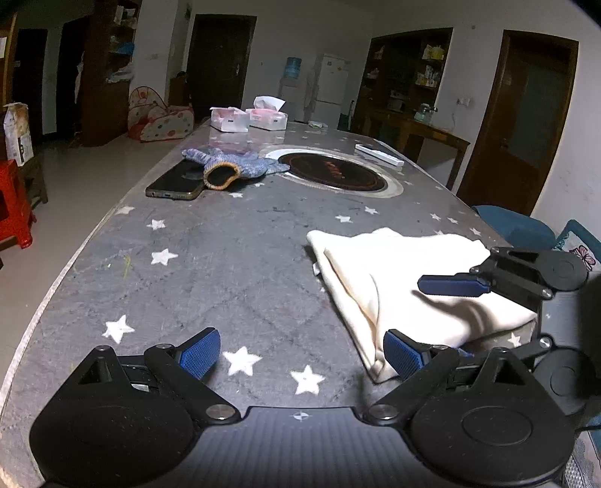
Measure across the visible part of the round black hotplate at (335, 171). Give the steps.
Actual span ≈ 23.7 cm
Opposite edges: (279, 157), (386, 185)
Apparent span = √((386 - 279)² + (185 - 157)²) = 111 px
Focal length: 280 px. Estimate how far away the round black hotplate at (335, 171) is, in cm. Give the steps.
Depth = focal length · actual span / apparent span = 280 · 23.7 / 111 = 59.8 cm
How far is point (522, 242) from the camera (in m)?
1.119
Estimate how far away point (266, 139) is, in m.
0.701
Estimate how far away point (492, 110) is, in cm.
176.7
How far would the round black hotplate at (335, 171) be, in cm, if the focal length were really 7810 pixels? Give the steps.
Depth = focal length · actual span / apparent span = 7810 · 23.7 / 111 = 1667.5 cm
